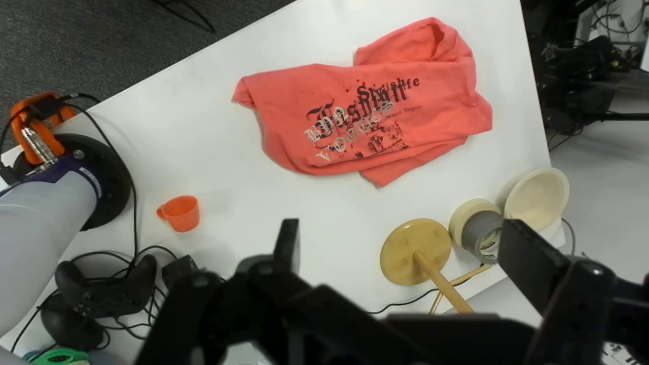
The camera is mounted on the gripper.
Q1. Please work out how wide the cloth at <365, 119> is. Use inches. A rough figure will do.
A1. 9 in wide.

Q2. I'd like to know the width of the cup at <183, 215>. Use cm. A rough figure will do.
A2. About 6 cm, judging by the image.

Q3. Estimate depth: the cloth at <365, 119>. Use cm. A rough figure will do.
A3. About 66 cm from the camera.

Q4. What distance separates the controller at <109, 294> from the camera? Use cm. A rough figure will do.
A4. I'd say 64 cm.

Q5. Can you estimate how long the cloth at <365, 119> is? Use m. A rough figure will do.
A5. About 0.40 m, I think.

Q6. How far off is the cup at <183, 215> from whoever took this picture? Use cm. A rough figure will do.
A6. Roughly 60 cm from the viewpoint.

